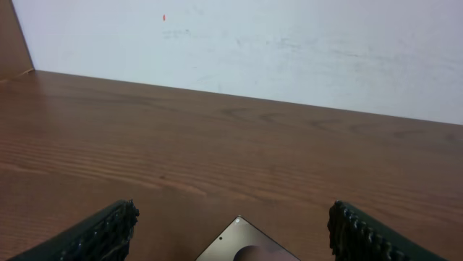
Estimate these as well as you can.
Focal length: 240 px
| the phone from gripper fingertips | 185 mm |
